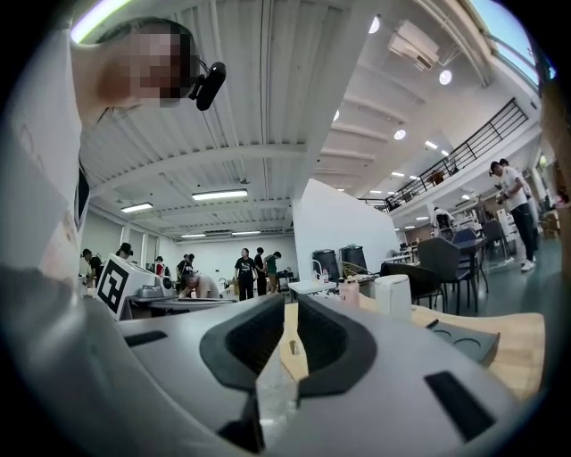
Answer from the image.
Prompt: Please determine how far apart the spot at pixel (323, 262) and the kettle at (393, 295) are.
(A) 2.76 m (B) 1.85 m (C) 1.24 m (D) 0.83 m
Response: (A)

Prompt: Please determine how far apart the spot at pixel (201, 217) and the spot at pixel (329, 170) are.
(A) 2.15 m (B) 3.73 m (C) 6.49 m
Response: (C)

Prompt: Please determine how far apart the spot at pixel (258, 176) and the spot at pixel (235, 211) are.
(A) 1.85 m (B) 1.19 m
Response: (A)

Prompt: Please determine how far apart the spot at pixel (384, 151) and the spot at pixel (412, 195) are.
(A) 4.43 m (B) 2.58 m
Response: (B)

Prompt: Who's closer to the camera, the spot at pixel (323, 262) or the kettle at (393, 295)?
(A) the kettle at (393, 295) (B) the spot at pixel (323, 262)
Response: (A)

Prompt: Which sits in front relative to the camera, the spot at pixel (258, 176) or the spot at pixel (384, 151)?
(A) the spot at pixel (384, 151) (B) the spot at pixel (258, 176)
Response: (B)

